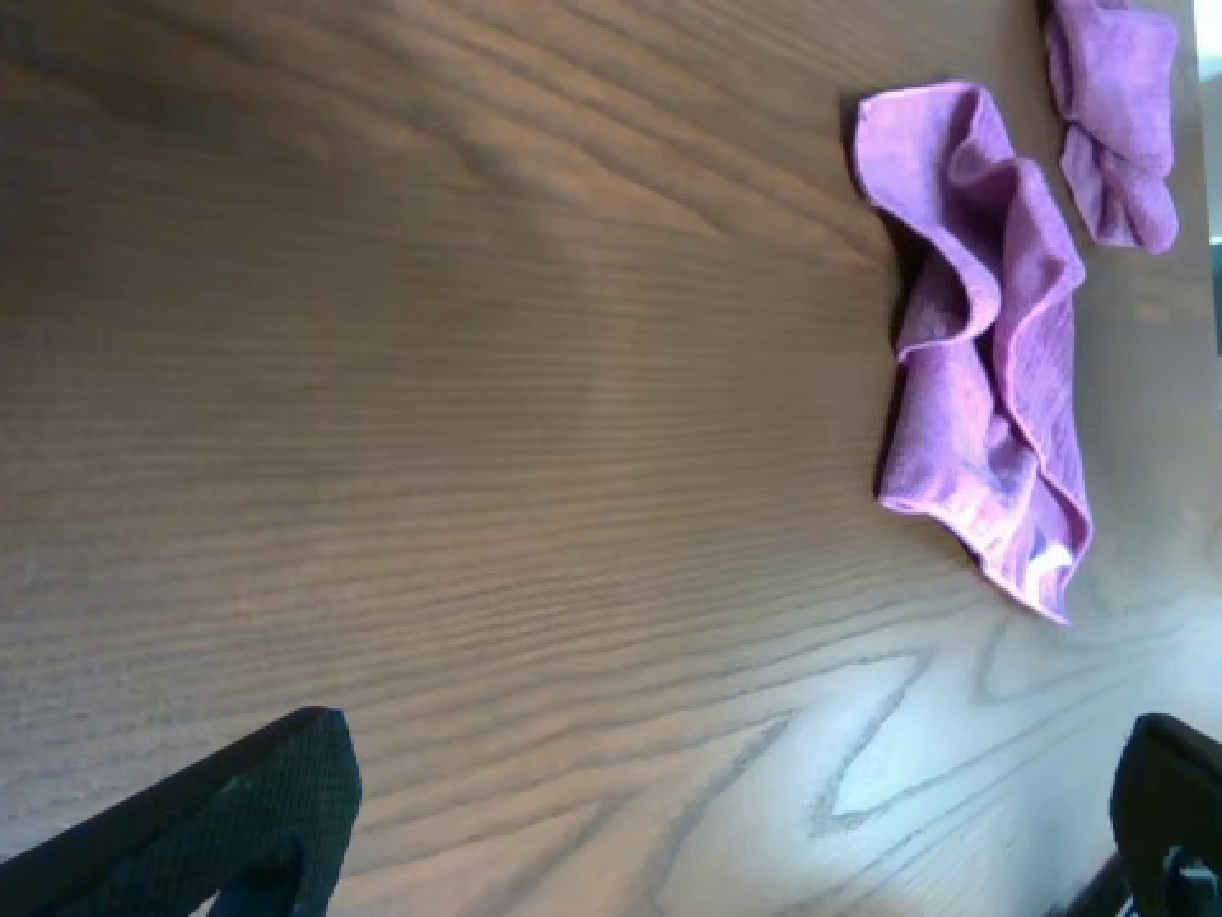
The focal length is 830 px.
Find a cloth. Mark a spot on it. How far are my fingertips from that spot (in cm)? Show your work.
Where the fingertips would meet: pixel (719, 753), depth ~ 9.5 cm
Cloth: pixel (983, 462), depth ~ 40.7 cm
Forward = object depth - fingertip depth = 40.7 - 9.5 = 31.2 cm
Right of the fingertips ~ 12.7 cm
Down from the fingertips ~ -3.3 cm
Straight-line distance = sqrt(forward**2 + right**2 + down**2) = sqrt(31.2**2 + 12.7**2 + (-3.3)**2) = 33.8 cm
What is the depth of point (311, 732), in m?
0.09
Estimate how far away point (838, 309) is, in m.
0.35
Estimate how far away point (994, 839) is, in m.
0.44
